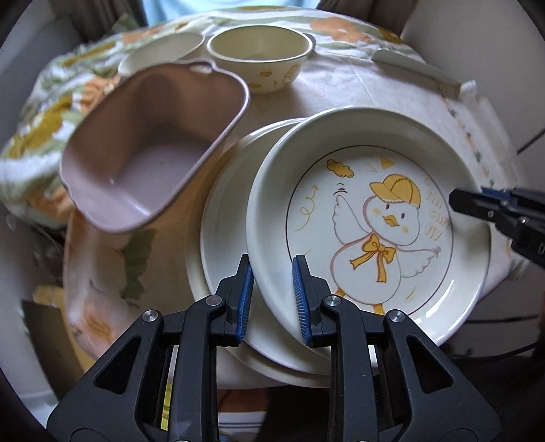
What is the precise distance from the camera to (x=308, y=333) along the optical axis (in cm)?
7.0

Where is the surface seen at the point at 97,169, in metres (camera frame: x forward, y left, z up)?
(0.143, 0.164, 0.045)

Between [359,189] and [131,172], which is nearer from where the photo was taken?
[359,189]

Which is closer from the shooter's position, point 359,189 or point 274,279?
point 274,279

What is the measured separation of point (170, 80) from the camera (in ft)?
0.50

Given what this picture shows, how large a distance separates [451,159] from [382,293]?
11.9cm

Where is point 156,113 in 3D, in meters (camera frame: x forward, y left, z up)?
(0.175, 0.121, 0.110)

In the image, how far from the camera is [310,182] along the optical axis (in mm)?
142

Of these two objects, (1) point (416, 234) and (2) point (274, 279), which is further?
(1) point (416, 234)

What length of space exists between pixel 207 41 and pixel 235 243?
218 mm

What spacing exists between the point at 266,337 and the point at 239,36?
295 millimetres

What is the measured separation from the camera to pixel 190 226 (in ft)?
0.40

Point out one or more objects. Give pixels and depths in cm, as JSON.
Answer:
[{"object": "ribbed white bowl", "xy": [159, 53], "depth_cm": 19.2}, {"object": "duck drawing", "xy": [370, 230], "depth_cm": 13.3}, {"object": "pink oblong dish", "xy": [146, 148], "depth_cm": 17.7}]

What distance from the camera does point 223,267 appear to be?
119mm

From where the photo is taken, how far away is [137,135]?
0.17 m

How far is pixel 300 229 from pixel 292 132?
6.2 centimetres

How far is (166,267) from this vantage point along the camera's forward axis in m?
0.15

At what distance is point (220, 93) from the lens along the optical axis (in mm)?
146
